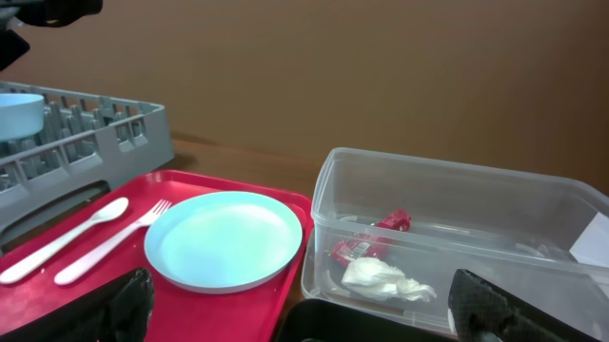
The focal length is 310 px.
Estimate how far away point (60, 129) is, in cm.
58.1
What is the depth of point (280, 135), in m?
0.643
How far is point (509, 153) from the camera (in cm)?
54.9
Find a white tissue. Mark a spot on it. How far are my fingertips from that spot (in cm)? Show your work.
Where the fingertips would meet: at (301, 283), depth ≈ 9.5 cm
White tissue: at (375, 279), depth ≈ 29.4 cm
Ahead = object depth - fingertip depth = 29.4 - 9.5 = 19.9 cm
Right of the fingertips ≈ 7.1 cm
Down from the fingertips ≈ 7.1 cm
Total distance = √(ahead² + right² + down²) = √(19.9² + 7.1² + 7.1²) = 22.3 cm
